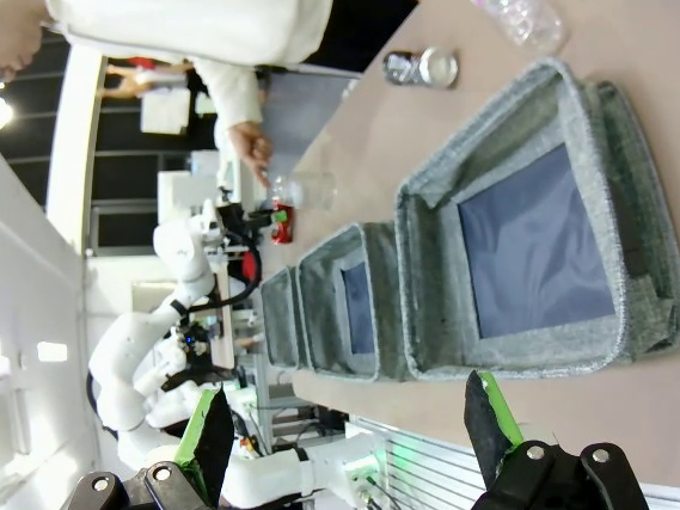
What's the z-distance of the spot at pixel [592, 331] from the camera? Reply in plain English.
The camera is 32.0 centimeters from the spot at pixel [592, 331].
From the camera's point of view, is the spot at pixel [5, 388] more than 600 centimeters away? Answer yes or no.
No.
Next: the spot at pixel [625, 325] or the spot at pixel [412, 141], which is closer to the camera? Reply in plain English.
The spot at pixel [625, 325] is nearer the lens.
